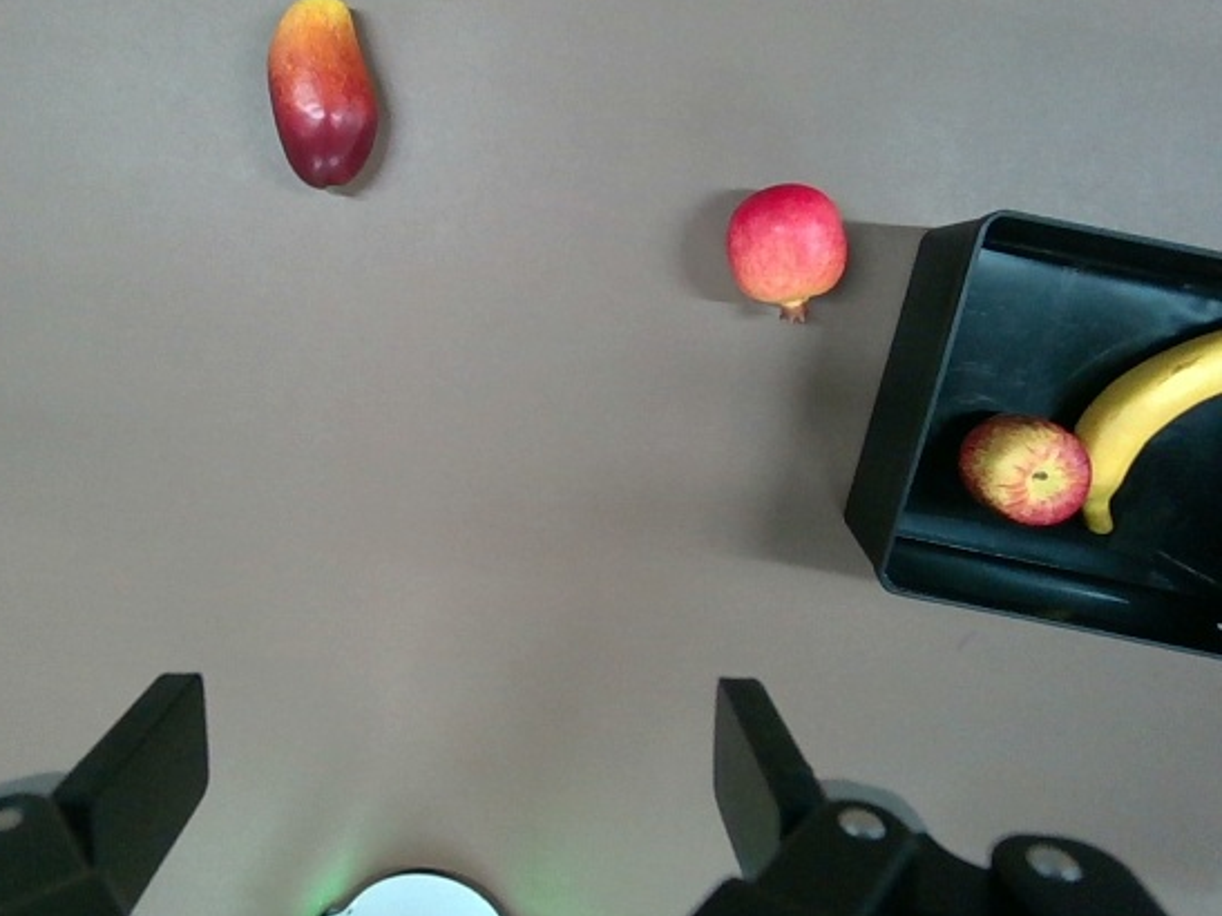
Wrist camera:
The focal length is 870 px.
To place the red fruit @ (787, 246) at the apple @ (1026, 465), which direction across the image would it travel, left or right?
Right.
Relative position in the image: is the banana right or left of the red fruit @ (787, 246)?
Right.
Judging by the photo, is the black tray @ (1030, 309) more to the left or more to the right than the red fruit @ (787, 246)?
Right.
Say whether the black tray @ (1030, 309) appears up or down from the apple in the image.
Up.
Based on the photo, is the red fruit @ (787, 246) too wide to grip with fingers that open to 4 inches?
No.
